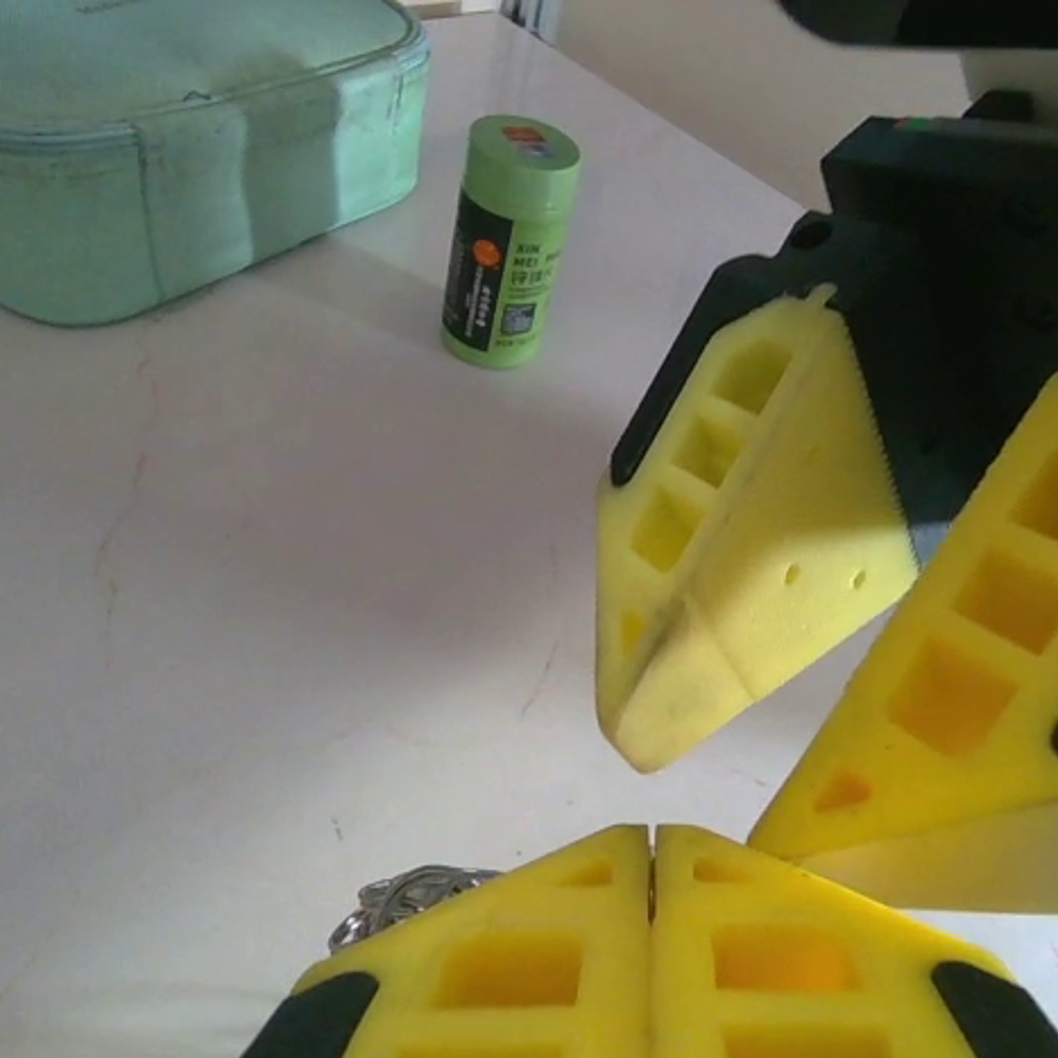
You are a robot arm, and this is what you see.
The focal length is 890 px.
The real width of the green cylinder is roughly 0.049 metres.
Straight-line distance, the pale green case located at (118, 152) to the green cylinder located at (519, 180): 0.156 metres.
The true length of the green cylinder, not its pixel size, is 0.113 metres.
Looking through the camera, the pale green case is about 0.344 metres away.
